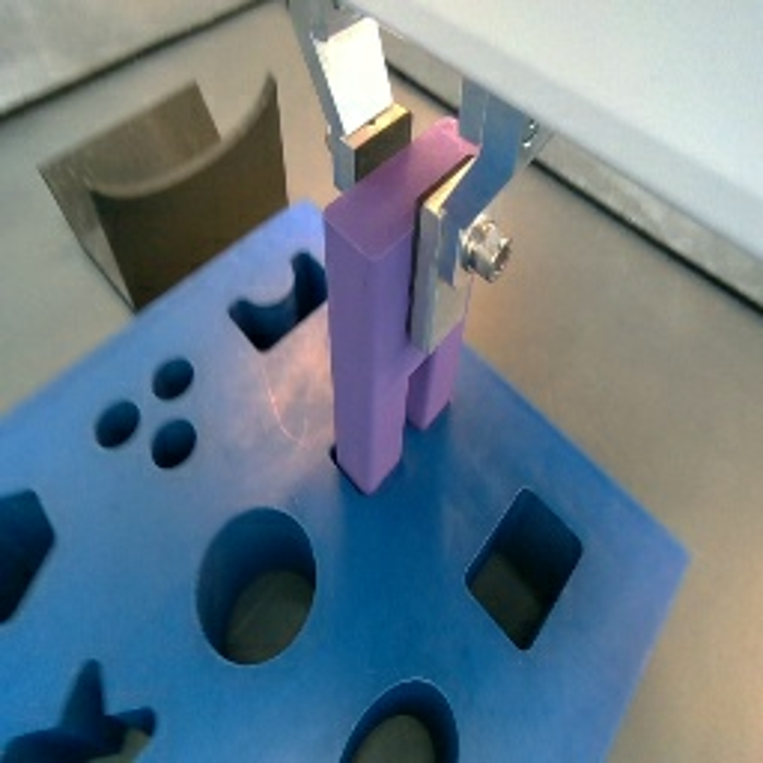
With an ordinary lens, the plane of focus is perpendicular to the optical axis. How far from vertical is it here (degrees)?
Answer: 53°
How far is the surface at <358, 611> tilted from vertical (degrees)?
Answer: 89°
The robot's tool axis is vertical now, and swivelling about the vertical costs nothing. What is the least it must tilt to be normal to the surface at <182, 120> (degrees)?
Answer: 54°
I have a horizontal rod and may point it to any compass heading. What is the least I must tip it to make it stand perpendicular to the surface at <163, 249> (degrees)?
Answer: 1°
